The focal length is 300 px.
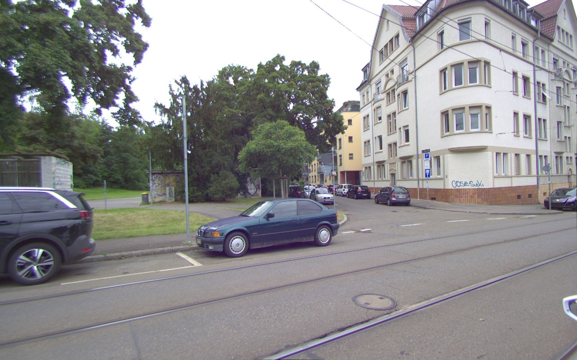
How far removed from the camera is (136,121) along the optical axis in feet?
38.6

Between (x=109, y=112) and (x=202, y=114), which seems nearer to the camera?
(x=109, y=112)

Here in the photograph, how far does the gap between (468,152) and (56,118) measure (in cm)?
2500

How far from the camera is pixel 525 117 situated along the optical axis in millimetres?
26578

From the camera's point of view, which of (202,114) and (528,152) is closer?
(202,114)

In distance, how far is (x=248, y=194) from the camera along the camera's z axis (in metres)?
25.5

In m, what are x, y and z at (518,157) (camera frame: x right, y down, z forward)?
(19.47, -2.04, 25.28)

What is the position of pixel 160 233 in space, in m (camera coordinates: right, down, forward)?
(-4.09, 1.55, 9.33)

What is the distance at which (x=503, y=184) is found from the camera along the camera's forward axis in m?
23.7

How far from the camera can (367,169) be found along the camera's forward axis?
3944 cm

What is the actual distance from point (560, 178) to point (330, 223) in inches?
1351

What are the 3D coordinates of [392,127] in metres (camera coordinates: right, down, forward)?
(11.10, -5.78, 32.35)

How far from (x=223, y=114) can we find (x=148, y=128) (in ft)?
20.2

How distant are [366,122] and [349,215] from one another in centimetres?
2646

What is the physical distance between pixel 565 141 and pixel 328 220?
123 feet

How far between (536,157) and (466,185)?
37.0 ft

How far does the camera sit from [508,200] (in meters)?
24.0

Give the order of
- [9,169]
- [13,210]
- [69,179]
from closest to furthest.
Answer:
1. [13,210]
2. [9,169]
3. [69,179]

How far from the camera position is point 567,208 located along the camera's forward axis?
1954 cm

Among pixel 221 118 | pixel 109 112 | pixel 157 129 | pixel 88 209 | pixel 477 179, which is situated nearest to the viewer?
pixel 88 209

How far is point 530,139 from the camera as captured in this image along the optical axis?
87.9ft

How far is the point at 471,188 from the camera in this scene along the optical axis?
22546mm

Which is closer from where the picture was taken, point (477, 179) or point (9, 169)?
point (9, 169)
